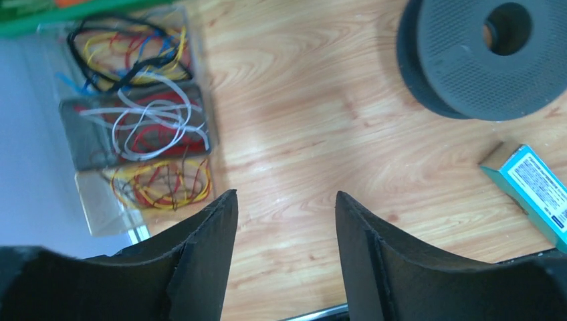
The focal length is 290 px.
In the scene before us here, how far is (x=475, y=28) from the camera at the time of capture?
0.312 m

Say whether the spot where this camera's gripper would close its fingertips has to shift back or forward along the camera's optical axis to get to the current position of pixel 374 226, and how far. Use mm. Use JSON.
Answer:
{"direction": "back", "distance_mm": 51}

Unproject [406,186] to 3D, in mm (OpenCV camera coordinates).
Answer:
(168, 34, 411)

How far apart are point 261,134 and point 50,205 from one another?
0.265 metres

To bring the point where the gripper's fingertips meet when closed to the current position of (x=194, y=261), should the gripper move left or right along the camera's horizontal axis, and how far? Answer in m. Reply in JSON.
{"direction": "left", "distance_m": 0.025}

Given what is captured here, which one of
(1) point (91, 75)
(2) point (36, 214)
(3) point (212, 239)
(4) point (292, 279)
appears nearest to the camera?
(3) point (212, 239)

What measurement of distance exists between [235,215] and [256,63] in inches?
11.24

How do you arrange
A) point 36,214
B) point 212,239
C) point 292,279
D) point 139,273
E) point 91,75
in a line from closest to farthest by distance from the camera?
point 139,273 → point 212,239 → point 36,214 → point 91,75 → point 292,279

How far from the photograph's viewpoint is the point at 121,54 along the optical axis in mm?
369

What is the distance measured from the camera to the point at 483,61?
0.318 meters

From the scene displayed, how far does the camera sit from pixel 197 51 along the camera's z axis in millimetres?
373

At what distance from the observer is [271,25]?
1.213 feet

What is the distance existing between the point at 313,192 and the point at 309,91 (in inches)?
5.49

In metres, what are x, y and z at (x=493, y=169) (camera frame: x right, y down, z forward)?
(0.270, 0.008, 0.378)

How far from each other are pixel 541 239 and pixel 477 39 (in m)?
0.326

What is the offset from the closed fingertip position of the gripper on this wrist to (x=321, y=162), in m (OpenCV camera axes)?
(0.048, -0.019, 0.253)

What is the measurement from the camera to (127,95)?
33.5 centimetres

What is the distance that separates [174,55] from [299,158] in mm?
206

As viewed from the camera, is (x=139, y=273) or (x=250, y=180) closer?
(x=139, y=273)

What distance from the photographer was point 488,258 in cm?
43.3

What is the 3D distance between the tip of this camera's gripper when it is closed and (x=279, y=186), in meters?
0.259

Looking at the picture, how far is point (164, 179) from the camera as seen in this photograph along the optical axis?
0.393m

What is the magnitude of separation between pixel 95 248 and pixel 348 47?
428 mm

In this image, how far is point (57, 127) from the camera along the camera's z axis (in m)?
0.375

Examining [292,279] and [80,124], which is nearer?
[80,124]

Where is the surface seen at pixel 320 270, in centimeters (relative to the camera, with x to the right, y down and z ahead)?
(4.8, 16.1, 43.2)
